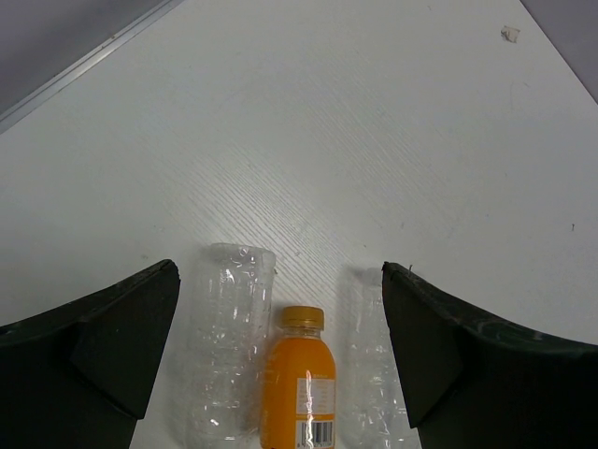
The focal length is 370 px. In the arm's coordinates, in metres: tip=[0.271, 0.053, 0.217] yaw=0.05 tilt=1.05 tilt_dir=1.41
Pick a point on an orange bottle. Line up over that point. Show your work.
Orange bottle: pixel (299, 383)
Spot straight below the gripper: (215, 272)
Gap right in the picture ≈ 0.062 m
Gap up in the picture ≈ -0.089 m
Picture right, in the arm's axes = (cos(yaw), sin(yaw)) = (cos(0.05), sin(0.05)) = (0.999, 0.050)
Picture up, in the arm's axes = (-sin(yaw), cos(yaw)) = (-0.050, 0.999)
Move = gap right × picture right + gap up × picture up = 0.062 × (0.999, 0.050) + (-0.089) × (-0.050, 0.999) = (0.066, -0.086) m
New position = tip + move = (0.271, 0.053) + (0.066, -0.086) = (0.337, -0.033) m
Length of the move = √(0.066² + (-0.086)²) = 0.108 m
Lined up to begin with (within 0.02 m)? 0.108 ≥ 0.02, so no
